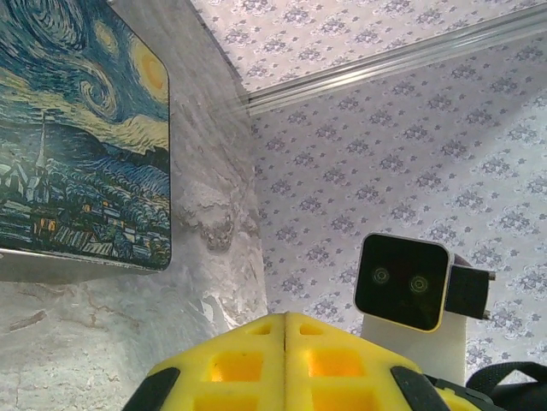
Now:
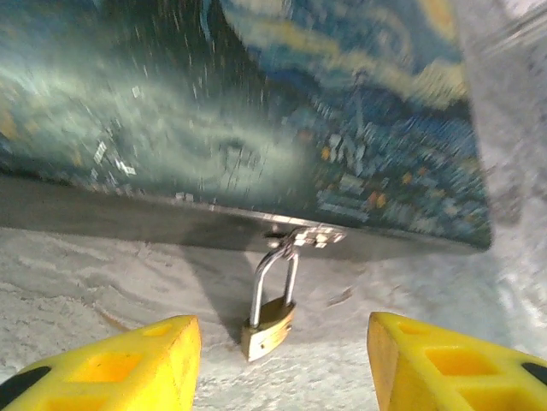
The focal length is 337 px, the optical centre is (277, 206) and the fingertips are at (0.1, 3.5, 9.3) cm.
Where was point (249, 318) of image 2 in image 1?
out of view
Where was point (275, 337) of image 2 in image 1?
out of view
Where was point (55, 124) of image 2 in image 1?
out of view
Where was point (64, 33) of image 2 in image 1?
out of view
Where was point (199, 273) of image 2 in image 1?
out of view
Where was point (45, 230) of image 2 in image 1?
out of view
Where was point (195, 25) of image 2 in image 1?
out of view
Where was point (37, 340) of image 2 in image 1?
out of view
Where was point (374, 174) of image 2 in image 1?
[47, 203]
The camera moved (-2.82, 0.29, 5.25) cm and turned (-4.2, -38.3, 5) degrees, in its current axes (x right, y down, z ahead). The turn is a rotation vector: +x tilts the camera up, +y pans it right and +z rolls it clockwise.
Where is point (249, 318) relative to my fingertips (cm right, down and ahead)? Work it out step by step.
Match in image 1: out of view, so can't triangulate
Depth by eye ≈ 16.4 cm
Right of the camera = (x - centre x) × depth / focal length = (249 - 277) × 16.4 / 337 = -1.4 cm
Down from the camera = (y - centre y) × depth / focal length = (318 - 206) × 16.4 / 337 = 5.5 cm
From the fingertips = (right, down, depth) - fingertips = (-1.4, 5.5, 16.4) - (0.1, 3.5, 9.3) = (-1.5, 2.0, 7.1) cm
If I closed now, would that point be between the fingertips? no
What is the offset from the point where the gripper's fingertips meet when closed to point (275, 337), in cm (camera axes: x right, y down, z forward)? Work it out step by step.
Match in image 1: out of view, so can't triangulate
Depth by eye ≈ 17.0 cm
Right of the camera = (x - centre x) × depth / focal length = (275 - 277) × 17.0 / 337 = -0.1 cm
Down from the camera = (y - centre y) × depth / focal length = (337 - 206) × 17.0 / 337 = 6.6 cm
From the fingertips = (right, down, depth) - fingertips = (-0.1, 6.6, 17.0) - (0.1, 3.5, 9.3) = (-0.2, 3.1, 7.7) cm
If I closed now, would that point be between the fingertips? no
